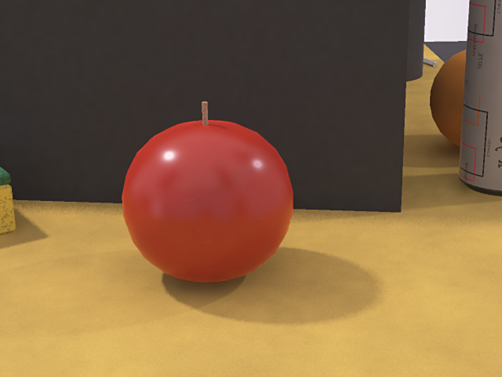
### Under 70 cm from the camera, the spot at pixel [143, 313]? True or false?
True.

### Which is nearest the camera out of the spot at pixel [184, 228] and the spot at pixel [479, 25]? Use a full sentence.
For the spot at pixel [184, 228] versus the spot at pixel [479, 25], closer to the camera is the spot at pixel [184, 228].

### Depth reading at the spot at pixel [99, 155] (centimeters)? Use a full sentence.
The distance between the camera and the spot at pixel [99, 155] comes out to 49.9 cm.

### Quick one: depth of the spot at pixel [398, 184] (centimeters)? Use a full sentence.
The spot at pixel [398, 184] appears at a camera distance of 47.9 cm.

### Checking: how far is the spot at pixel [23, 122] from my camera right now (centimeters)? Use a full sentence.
The distance between the camera and the spot at pixel [23, 122] comes out to 49.9 cm.

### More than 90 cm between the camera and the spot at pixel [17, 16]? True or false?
False.

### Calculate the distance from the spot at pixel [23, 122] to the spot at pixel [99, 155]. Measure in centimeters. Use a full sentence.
A straight line from the spot at pixel [23, 122] to the spot at pixel [99, 155] would be 4.8 cm long.

